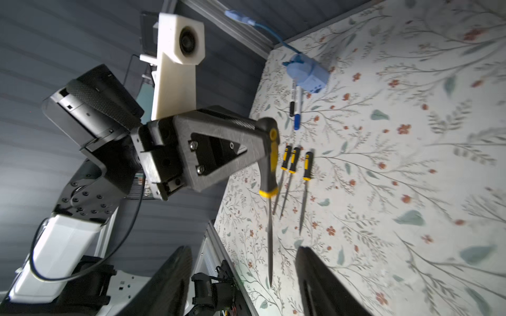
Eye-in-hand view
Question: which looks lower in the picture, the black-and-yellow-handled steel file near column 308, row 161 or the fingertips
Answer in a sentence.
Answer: The fingertips are lower in the picture.

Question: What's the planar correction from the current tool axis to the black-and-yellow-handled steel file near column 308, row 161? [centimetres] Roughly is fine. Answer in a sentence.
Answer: To line the gripper up with the black-and-yellow-handled steel file near column 308, row 161 in its own frame, it should move 14 centimetres to the right and 10 centimetres down.

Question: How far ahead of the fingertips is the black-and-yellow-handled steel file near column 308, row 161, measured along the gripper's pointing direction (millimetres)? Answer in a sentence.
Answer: Moving straight along its axis, the tool tip reaches the level of the black-and-yellow-handled steel file near column 308, row 161 after 291 millimetres.

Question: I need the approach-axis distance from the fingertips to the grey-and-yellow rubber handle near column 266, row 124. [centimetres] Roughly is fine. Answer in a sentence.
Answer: The fingertips would come level with the grey-and-yellow rubber handle near column 266, row 124 after a forward move of 8 centimetres.

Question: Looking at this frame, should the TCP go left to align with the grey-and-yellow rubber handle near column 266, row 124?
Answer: nope

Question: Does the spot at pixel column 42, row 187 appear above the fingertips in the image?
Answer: Yep.

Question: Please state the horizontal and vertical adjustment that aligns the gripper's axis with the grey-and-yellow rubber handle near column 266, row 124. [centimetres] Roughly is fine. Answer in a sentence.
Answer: The sideways and vertical offset from the gripper's axis to the grey-and-yellow rubber handle near column 266, row 124 is 2 centimetres to the right and 4 centimetres up.

